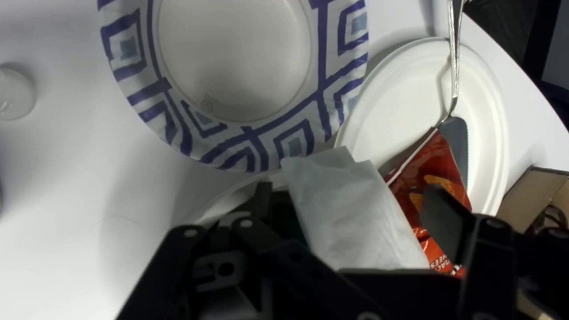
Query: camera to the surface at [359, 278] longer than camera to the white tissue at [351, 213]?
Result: no
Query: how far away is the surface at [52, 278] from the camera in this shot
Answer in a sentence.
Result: It's about 179 millimeters away.
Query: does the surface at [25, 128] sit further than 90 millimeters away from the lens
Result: yes
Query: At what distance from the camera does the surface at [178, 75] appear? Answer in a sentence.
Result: It's roughly 189 millimeters from the lens.
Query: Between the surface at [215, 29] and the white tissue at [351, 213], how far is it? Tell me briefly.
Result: Approximately 133 millimeters.
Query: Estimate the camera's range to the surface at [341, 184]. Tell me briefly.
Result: Approximately 175 millimeters.
